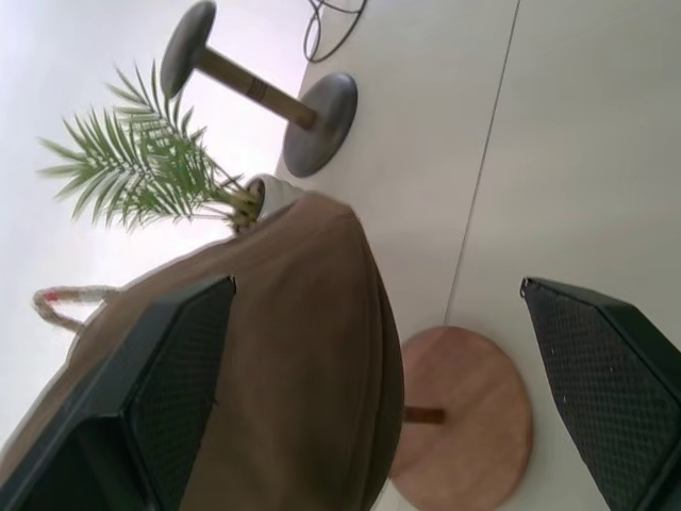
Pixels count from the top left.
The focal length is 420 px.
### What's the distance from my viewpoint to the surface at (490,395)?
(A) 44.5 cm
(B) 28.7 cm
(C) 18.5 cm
B

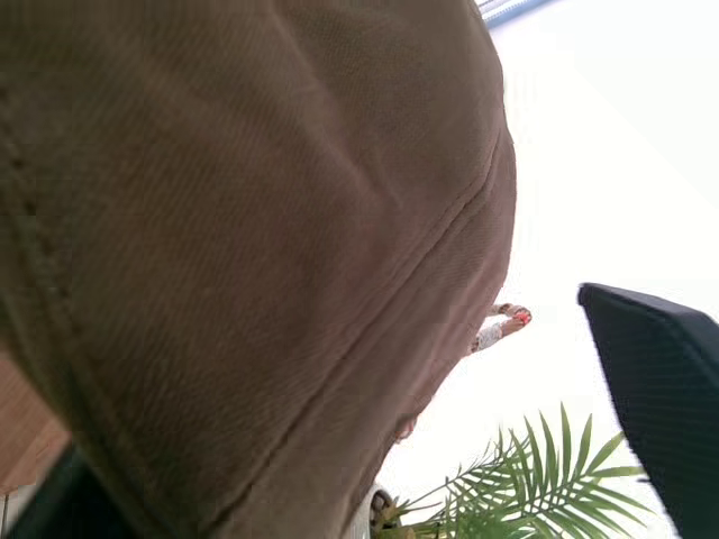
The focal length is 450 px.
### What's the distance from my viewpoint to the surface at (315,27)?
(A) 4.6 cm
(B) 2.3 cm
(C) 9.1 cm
C

